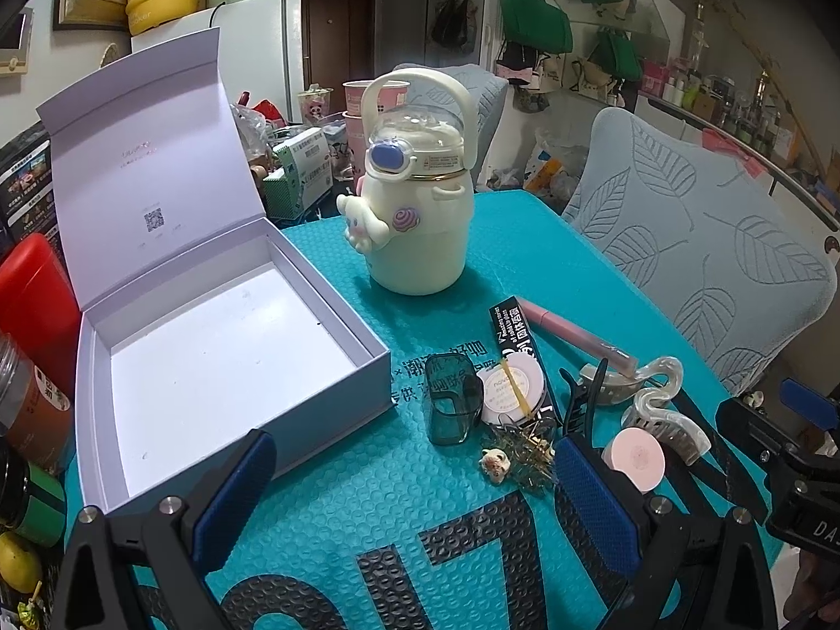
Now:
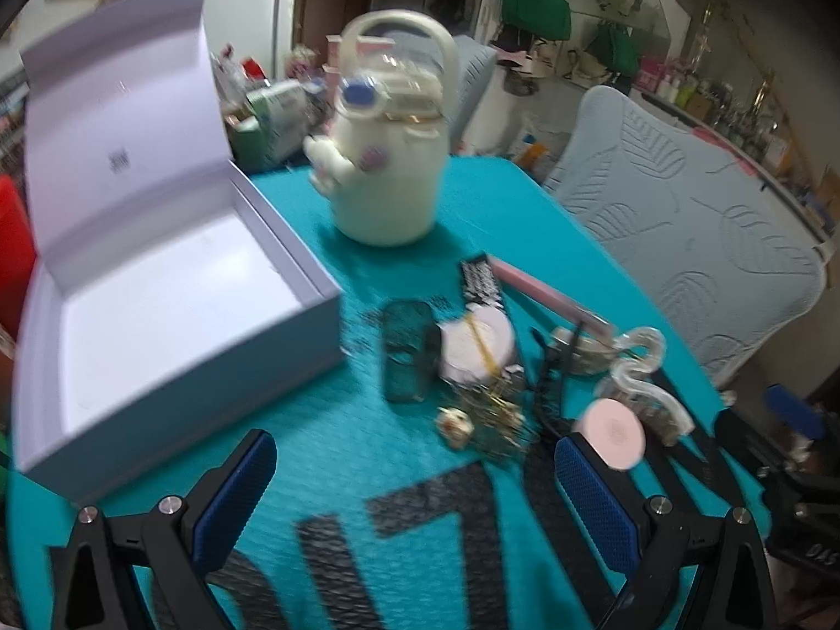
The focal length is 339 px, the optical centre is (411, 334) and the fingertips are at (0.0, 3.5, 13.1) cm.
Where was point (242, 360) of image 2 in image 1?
[304, 418]
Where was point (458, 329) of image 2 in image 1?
[495, 375]
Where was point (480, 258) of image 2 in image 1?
[510, 303]
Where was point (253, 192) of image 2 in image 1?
[290, 248]
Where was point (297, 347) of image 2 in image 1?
[352, 402]
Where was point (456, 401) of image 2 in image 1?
[496, 442]
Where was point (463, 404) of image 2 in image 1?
[501, 444]
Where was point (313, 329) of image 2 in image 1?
[365, 384]
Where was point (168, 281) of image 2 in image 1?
[215, 336]
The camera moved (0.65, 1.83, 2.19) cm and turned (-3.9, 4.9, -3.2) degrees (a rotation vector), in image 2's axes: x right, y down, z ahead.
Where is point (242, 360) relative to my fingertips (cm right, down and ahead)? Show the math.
In image 1: (304, 418)
Lens distortion: too large to triangulate
Estimated depth ≈ 15.1 cm
Right of the camera ≈ -8.3 cm
Down from the camera ≈ 1.3 cm
Offset = (right, down, depth) - fingertips = (-8.3, 1.3, 15.1) - (0.0, 3.5, 13.1) = (-8.3, -2.2, 2.0) cm
Is that point where the fingertips would close? no
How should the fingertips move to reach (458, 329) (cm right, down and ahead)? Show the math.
In image 1: (495, 375)
Lens distortion: too large to triangulate
Estimated depth ≈ 20.2 cm
Right of the camera = (x - centre x) * depth / focal length = (458 - 411) * 20.2 / 339 = 2.8 cm
Down from the camera = (y - centre y) * depth / focal length = (329 - 334) * 20.2 / 339 = -0.3 cm
Offset = (right, down, depth) - fingertips = (2.8, -0.3, 20.2) - (0.0, 3.5, 13.1) = (2.8, -3.8, 7.1) cm
Is that point where the fingertips would close? no
